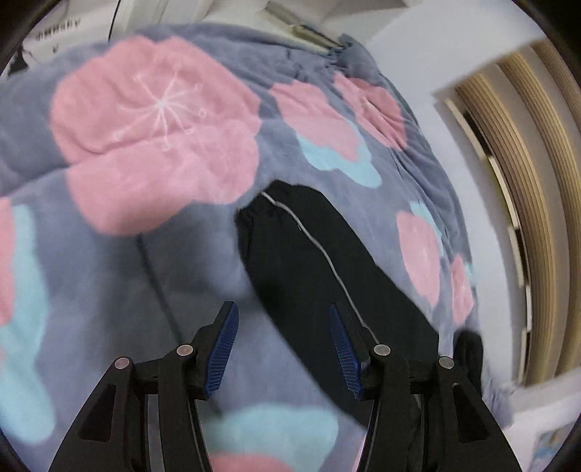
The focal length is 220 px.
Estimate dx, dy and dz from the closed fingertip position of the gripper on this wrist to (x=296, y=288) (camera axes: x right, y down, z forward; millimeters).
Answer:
(9, 7, 94)

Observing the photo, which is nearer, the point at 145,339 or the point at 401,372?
the point at 401,372

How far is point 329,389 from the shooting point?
211mm

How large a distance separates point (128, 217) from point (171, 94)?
0.555 feet

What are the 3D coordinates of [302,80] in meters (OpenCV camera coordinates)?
(0.030, -0.347, 0.371)

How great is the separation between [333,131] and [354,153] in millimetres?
56

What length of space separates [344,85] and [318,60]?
101 mm

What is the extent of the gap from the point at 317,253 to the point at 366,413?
0.761 ft

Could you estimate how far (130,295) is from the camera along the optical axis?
14.6 centimetres

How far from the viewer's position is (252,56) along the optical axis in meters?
0.304

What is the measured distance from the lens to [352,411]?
0.714ft

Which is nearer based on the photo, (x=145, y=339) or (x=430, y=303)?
(x=145, y=339)

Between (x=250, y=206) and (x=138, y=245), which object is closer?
(x=138, y=245)

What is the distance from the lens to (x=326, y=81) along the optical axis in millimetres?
430

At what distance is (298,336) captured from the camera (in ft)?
0.694

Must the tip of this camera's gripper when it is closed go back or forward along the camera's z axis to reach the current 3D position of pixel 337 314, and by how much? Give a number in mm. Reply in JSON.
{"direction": "back", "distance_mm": 28}

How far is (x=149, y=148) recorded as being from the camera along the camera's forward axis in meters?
0.184

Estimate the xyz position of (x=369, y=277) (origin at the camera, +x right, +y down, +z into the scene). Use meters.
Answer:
(0.111, 0.041, 0.292)

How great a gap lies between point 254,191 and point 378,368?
21.1 cm

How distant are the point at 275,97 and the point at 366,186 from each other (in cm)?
21.8

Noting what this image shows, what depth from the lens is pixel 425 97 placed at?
19.56 inches

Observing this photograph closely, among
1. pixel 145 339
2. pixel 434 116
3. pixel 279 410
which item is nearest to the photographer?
pixel 145 339

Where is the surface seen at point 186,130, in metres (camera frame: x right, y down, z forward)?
(-0.115, -0.132, 0.211)

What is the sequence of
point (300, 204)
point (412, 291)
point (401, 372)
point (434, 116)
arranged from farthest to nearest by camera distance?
point (434, 116), point (412, 291), point (300, 204), point (401, 372)

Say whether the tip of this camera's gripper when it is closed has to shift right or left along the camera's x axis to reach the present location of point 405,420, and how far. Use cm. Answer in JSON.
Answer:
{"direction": "right", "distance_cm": 3.3}

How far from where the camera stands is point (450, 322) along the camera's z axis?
1.516 ft

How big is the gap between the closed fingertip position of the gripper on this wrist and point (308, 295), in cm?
10.3
